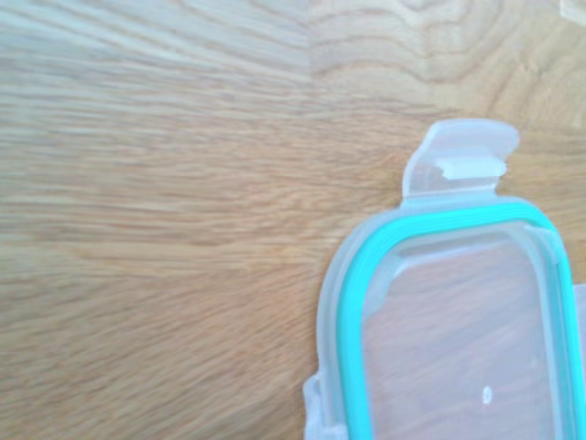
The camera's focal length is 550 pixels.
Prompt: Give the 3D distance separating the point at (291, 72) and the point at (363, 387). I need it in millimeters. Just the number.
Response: 89

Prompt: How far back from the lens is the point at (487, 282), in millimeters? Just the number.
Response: 200

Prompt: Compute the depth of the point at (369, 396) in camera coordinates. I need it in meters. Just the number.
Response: 0.160

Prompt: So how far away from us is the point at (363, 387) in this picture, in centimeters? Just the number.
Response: 15.2

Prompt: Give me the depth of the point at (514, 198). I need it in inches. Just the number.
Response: 8.4

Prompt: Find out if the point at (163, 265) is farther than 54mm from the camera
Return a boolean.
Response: true

